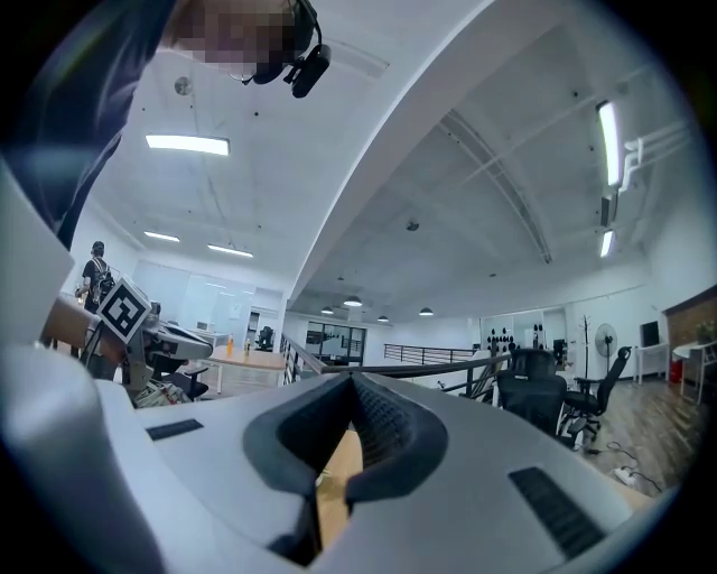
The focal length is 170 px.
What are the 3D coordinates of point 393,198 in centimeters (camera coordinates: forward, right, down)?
(266.8, 66.2, -154.6)

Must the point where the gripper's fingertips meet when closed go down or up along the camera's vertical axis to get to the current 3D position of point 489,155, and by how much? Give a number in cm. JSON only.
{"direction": "up", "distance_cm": 178.0}

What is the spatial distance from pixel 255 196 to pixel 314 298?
4.17 meters

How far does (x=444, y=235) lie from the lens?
3351 millimetres

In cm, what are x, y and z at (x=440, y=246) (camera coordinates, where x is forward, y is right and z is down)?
(370.8, 203.4, -102.2)

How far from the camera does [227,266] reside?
4.30 metres

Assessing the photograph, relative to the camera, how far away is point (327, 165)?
2.25 metres

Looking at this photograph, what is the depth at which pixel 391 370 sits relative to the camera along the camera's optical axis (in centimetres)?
104.1

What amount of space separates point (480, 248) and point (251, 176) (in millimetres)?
5097

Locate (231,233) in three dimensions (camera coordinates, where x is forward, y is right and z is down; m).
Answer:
(4.124, -3.563, -1.596)

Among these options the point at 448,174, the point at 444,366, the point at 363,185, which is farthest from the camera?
the point at 448,174

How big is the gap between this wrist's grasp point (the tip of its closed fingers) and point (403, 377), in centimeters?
116.1

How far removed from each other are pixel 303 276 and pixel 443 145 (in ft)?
9.44

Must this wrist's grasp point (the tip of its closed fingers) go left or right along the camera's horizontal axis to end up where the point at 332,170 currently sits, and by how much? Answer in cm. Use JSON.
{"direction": "left", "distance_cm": 35.5}

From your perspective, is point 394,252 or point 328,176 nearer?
point 328,176

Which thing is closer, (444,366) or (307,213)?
(444,366)

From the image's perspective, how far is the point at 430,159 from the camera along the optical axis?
1.89 metres

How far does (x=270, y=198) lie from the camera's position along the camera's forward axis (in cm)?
297.1

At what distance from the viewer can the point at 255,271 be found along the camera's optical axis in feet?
15.22

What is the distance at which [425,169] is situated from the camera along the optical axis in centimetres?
205.8

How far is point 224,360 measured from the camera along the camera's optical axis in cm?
144.7

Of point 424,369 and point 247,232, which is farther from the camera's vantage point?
point 247,232

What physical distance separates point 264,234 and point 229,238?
1299 mm

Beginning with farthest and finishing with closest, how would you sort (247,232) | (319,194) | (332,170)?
(247,232) > (319,194) > (332,170)

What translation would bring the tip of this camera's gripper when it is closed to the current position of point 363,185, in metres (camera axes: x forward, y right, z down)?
(0.907, 0.062, -0.735)

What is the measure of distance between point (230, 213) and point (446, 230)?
16.143 feet

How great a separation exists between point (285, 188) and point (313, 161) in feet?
2.73
